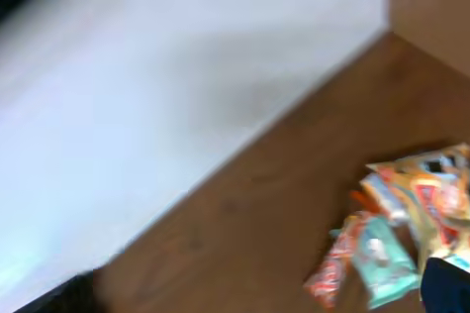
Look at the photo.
**Relative to the bar wrapper at x=325, y=282, which way is the cream-and-orange plastic-wrapped packet at x=425, y=177 in the photo: right or left?**
right

**answer left or right: which way must the pale teal pack at x=382, y=261 move to be horizontally centred in the image?**
left

**The gripper's maximum opening is 30mm. Is the pale teal pack at x=382, y=261 narrow enough to go between the fingers? Answer yes or no.**
no

**Should the bar wrapper at x=325, y=282 go down or up in the frame in order to reach the cream-and-orange plastic-wrapped packet at x=425, y=177?**
up

**Toward the cream-and-orange plastic-wrapped packet at x=425, y=177, does the pale teal pack at x=382, y=261 need to move up or down in the image?**
up

